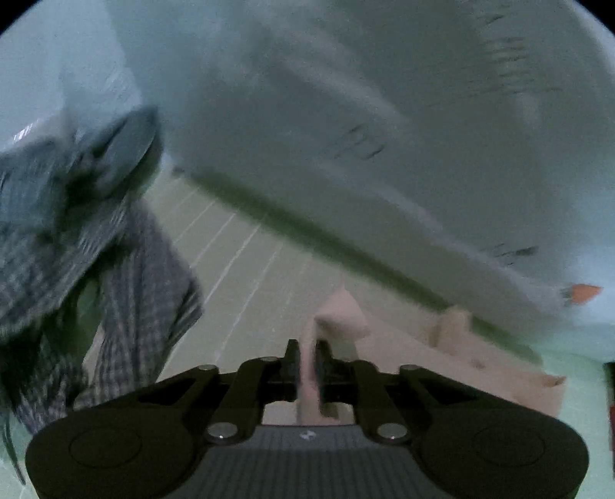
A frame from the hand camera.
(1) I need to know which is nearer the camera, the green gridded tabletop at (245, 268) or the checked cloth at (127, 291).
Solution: The checked cloth
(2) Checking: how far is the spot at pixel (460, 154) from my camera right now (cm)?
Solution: ~19.2 cm
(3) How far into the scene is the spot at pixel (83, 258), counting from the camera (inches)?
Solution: ~7.8 in
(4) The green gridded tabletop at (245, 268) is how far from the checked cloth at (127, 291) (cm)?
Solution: ~13.2 cm
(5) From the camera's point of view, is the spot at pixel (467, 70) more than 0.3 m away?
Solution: No
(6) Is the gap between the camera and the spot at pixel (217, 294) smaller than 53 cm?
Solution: Yes
